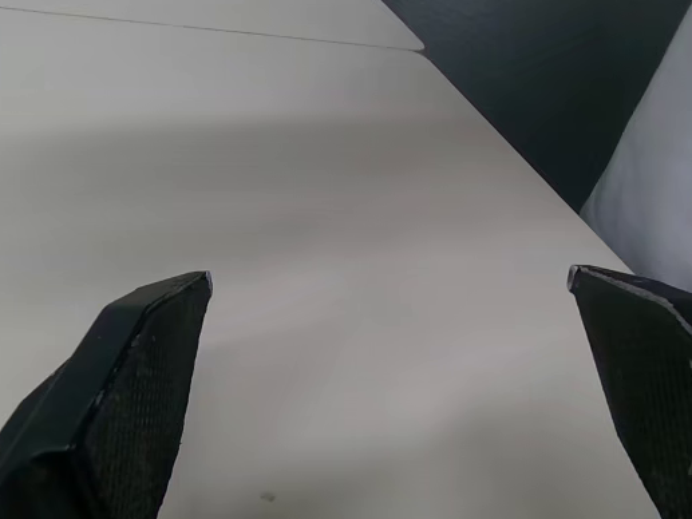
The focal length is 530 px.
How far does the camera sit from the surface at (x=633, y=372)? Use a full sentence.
The distance between the lens and the surface at (x=633, y=372) is 8.2 cm.

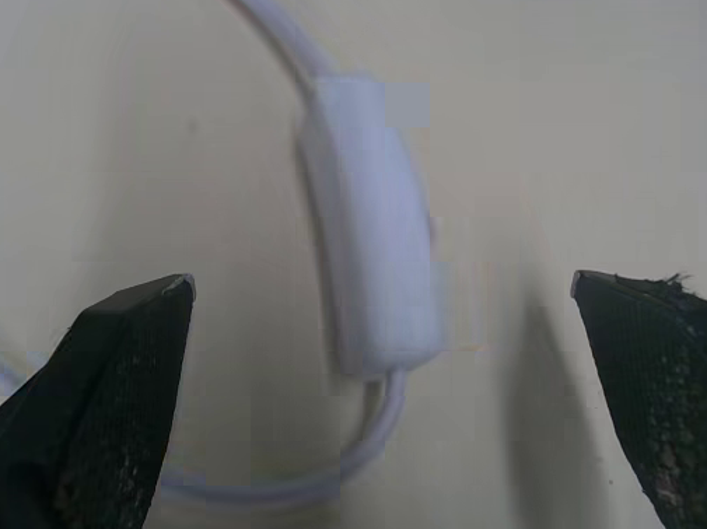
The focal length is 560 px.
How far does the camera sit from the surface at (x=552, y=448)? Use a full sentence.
The distance between the lens and the surface at (x=552, y=448) is 10.8 cm.

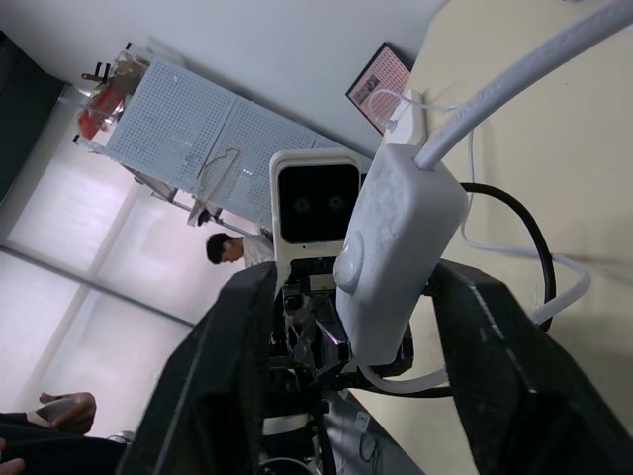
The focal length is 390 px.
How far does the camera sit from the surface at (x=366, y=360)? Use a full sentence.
The distance between the lens and the surface at (x=366, y=360) is 10.8 cm.

